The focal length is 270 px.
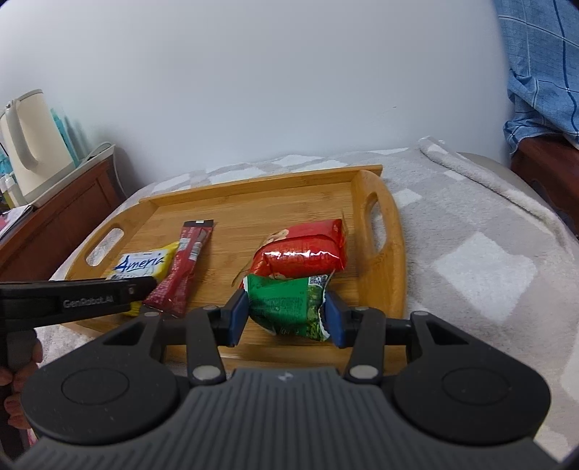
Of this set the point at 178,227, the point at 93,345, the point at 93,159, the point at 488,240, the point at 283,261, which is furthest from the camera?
the point at 93,159

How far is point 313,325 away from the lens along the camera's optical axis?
5.18 inches

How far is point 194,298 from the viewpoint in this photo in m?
0.219

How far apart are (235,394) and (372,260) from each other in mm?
165

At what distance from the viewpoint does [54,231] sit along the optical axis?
1.384 ft

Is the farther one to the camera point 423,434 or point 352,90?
point 352,90

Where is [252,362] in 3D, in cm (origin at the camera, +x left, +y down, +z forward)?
(2.0, 7.7, 14.3)

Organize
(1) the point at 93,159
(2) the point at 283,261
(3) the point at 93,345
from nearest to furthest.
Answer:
1. (3) the point at 93,345
2. (2) the point at 283,261
3. (1) the point at 93,159

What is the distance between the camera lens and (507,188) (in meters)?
0.259

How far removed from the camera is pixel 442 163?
0.367 m

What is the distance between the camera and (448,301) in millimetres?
170

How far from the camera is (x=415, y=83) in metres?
0.422

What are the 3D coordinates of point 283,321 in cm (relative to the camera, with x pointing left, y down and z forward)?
(0.1, 4.7, 13.3)

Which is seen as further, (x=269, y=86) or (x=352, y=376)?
(x=269, y=86)

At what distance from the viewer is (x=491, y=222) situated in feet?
0.756

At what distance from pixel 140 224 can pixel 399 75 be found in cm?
52.4

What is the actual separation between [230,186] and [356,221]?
188mm

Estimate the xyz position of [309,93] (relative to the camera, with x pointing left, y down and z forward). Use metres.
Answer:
(-0.046, -0.268, 0.483)

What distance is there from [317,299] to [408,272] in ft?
0.349

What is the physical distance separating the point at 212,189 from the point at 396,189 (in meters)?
0.250

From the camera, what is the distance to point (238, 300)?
12.0 cm

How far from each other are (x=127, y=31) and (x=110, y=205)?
44.7 cm

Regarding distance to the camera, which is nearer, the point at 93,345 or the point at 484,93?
the point at 93,345
